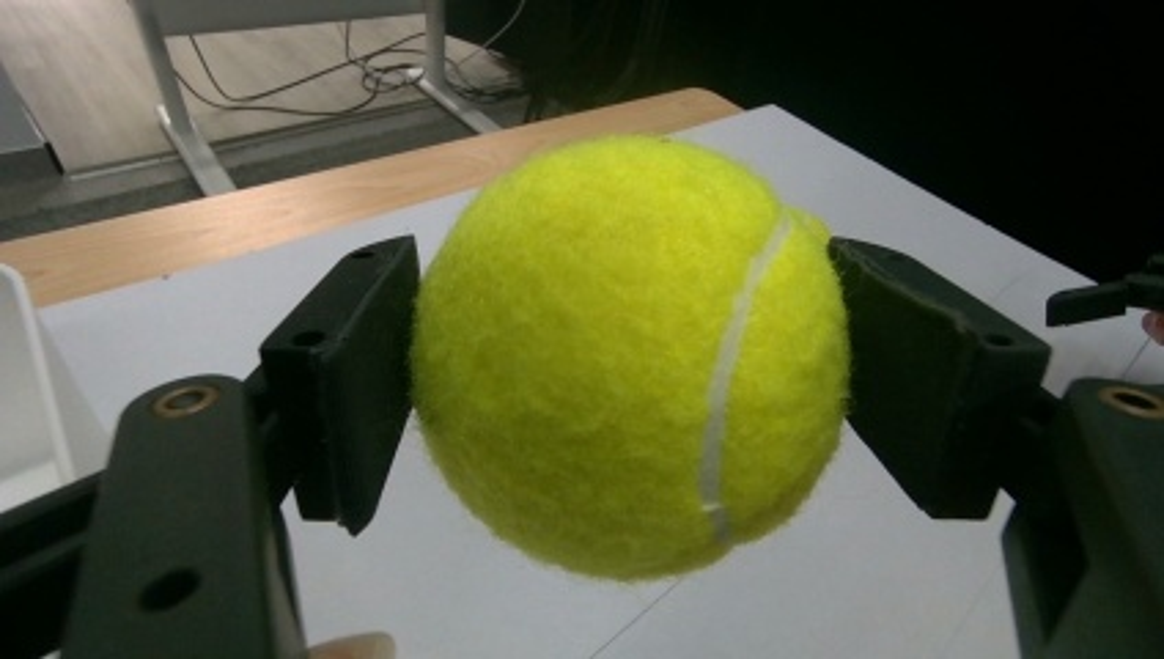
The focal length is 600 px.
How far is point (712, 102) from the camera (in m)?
0.701
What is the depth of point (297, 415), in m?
0.077
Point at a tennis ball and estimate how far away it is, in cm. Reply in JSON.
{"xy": [632, 339], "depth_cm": 7.5}
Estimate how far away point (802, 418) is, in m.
0.082
